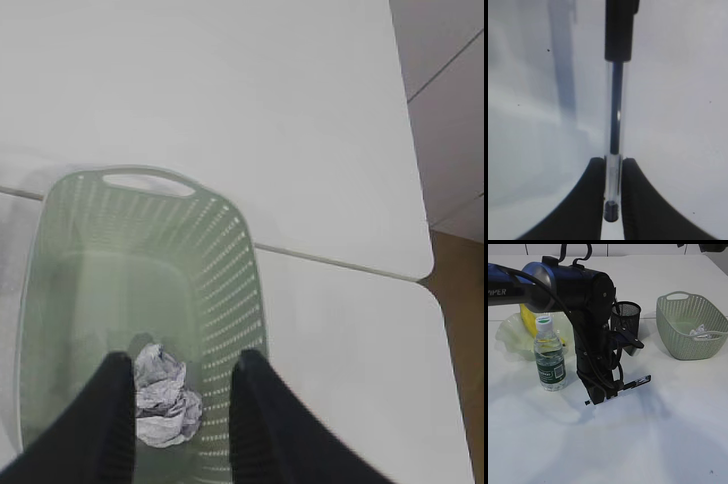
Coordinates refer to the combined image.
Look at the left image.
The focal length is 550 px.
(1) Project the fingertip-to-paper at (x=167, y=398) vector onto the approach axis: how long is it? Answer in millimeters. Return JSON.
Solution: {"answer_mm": 190}
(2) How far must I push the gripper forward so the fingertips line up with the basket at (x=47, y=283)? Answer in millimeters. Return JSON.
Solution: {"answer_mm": 278}
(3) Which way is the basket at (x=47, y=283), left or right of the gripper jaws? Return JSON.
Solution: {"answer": "left"}
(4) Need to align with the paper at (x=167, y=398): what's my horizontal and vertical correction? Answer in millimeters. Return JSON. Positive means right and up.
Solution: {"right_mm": -6, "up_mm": -164}
